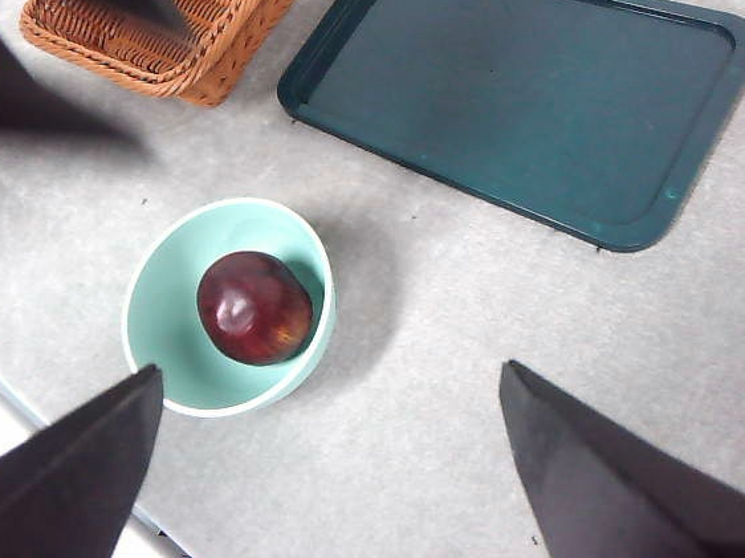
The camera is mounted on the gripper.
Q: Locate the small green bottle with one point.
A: The camera can't see the small green bottle from here.
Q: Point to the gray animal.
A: I'd need a view that shows the gray animal, and this one doesn't.
